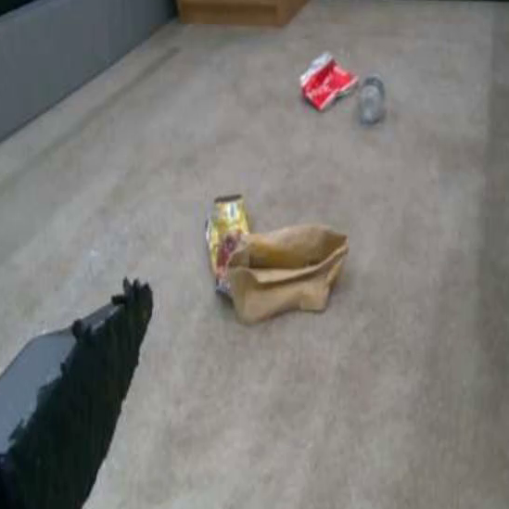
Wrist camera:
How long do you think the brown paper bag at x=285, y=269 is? 16.7 cm
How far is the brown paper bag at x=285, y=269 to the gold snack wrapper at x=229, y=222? 16.7 cm
